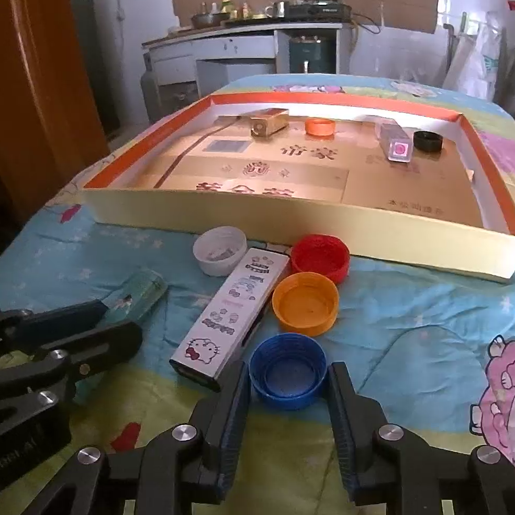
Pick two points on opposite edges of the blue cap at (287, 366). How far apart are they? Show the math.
Physical size ≈ 3.1 cm
Edges: (274, 407), (298, 334)
Apparent size = sqrt((298 - 274)^2 + (407 - 334)^2) = 77 px
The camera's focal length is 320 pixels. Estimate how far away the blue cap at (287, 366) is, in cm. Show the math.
Distance = focal length * physical size / apparent size = 320 * 3.1 / 77 = 12.9 cm
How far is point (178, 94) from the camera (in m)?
1.720
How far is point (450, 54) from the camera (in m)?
1.388
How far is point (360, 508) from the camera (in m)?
0.094
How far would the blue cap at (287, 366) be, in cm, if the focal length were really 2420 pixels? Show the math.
Distance = focal length * physical size / apparent size = 2420 * 3.1 / 77 = 97.4 cm
